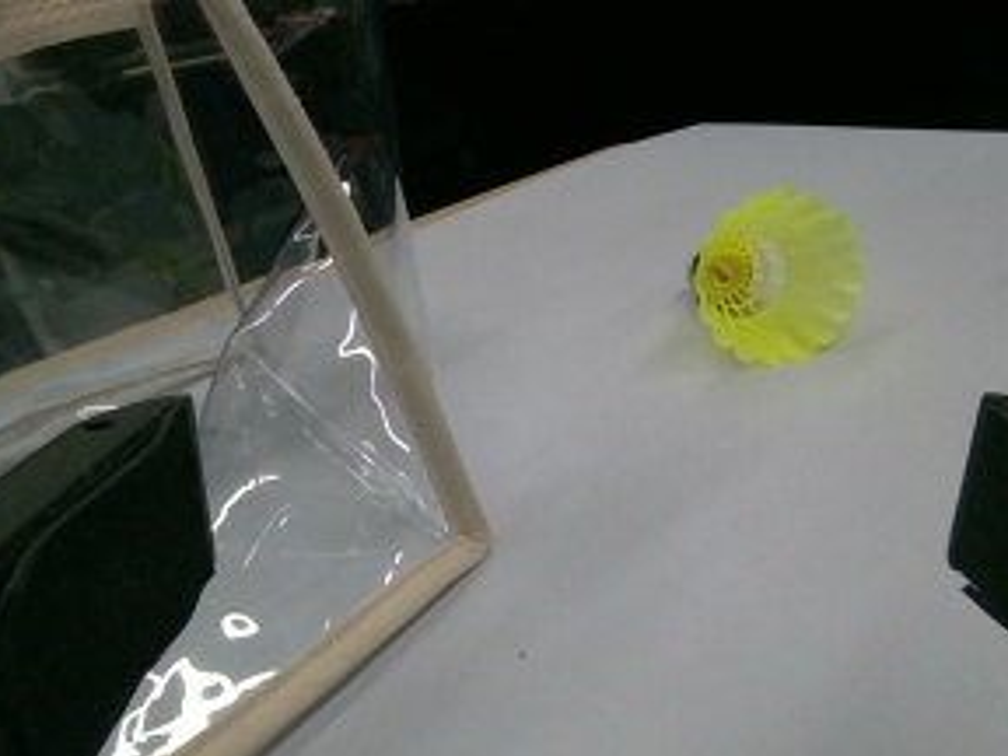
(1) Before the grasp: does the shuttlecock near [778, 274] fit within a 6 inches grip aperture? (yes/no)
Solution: yes
